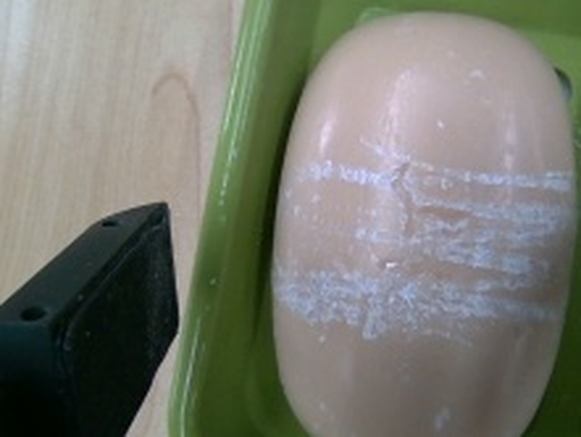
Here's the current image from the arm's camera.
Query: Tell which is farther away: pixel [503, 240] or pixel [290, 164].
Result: pixel [290, 164]
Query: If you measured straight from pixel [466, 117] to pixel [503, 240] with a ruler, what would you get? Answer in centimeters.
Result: Around 2.0 cm.
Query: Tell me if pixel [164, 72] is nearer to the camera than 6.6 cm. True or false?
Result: false
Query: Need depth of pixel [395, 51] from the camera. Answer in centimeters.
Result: 9.2 cm from the camera.
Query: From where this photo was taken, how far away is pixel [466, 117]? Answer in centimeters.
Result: About 8.6 cm.
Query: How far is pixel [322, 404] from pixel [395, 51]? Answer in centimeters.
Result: About 5.9 cm, straight-line.
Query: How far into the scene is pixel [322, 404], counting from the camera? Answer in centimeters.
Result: It's 9.4 cm away.
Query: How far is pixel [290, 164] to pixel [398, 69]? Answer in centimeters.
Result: About 3.0 cm apart.
